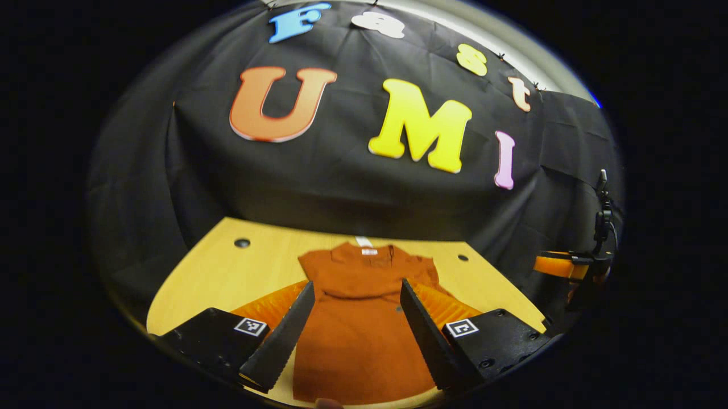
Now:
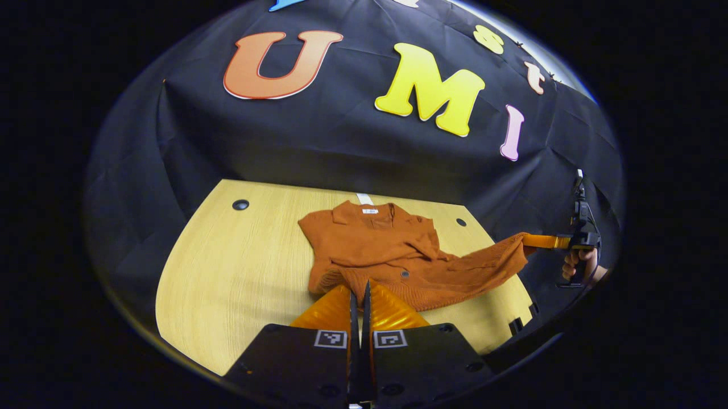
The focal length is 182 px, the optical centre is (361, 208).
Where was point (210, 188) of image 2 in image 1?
[213, 224]
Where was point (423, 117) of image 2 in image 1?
[415, 156]
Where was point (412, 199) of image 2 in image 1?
[412, 240]
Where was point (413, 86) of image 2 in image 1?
[403, 125]
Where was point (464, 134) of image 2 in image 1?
[457, 169]
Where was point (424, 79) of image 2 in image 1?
[413, 116]
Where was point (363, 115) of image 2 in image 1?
[359, 158]
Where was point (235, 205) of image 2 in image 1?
[237, 243]
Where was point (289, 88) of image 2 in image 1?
[289, 131]
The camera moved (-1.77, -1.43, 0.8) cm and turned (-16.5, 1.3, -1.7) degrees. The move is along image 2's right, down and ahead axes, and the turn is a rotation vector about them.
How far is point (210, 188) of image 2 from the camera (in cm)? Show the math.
Same point in image 1: (213, 224)
Lens distortion: too large to triangulate
Depth ≈ 51.5 cm
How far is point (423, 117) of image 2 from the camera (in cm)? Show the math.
Same point in image 1: (415, 156)
Lens distortion: too large to triangulate
Depth ≈ 44.8 cm
